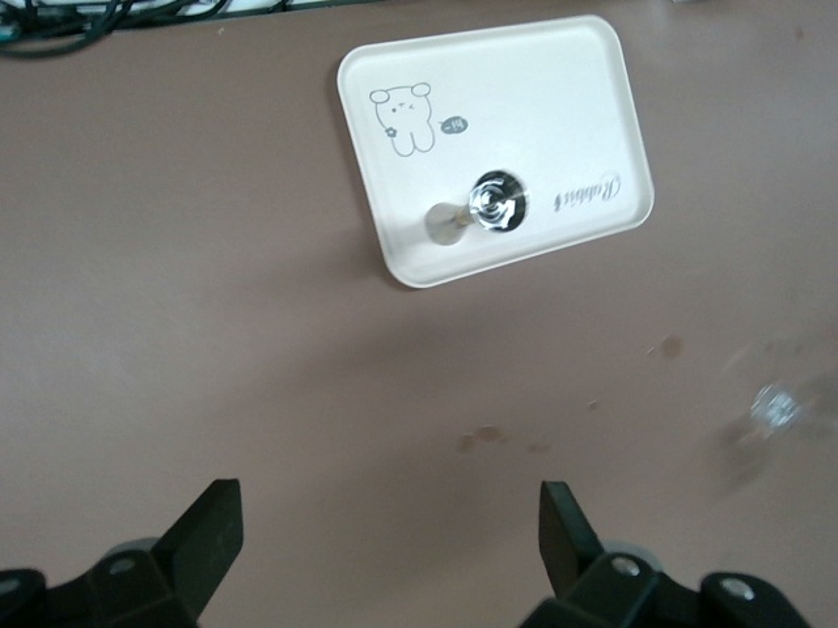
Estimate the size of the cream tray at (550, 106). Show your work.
Physical size ≈ 22.2 cm
Edges: (469, 31), (529, 256)
Size in the image = √((529 − 469)² + (256 − 31)²) = 233 px
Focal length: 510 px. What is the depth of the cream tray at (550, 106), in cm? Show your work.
Depth = focal length × physical size ÷ size in the image = 510 × 22.2 ÷ 233 = 48.6 cm
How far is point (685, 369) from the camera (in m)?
0.58
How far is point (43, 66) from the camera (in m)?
0.38
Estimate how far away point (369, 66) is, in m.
0.46
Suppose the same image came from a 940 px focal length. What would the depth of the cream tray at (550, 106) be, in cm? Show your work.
Depth = focal length × physical size ÷ size in the image = 940 × 22.2 ÷ 233 = 89.6 cm
